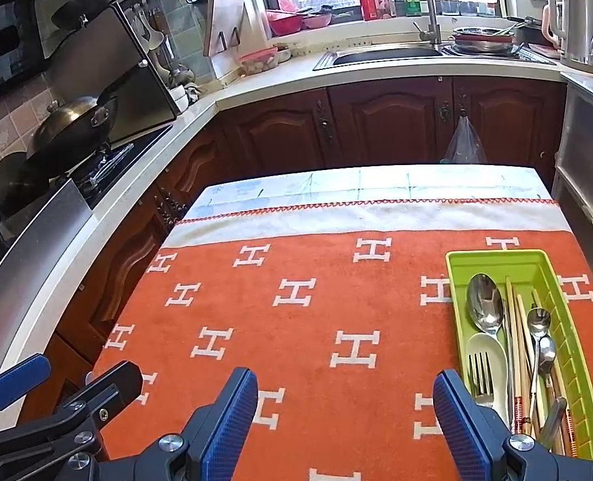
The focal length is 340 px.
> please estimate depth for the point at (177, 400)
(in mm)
358 mm
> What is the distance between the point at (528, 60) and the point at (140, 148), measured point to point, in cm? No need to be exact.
127 cm
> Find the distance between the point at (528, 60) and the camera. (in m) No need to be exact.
0.85 m
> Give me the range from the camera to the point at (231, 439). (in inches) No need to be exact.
3 in
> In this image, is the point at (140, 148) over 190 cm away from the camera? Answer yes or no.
No
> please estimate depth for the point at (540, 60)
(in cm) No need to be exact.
84 cm
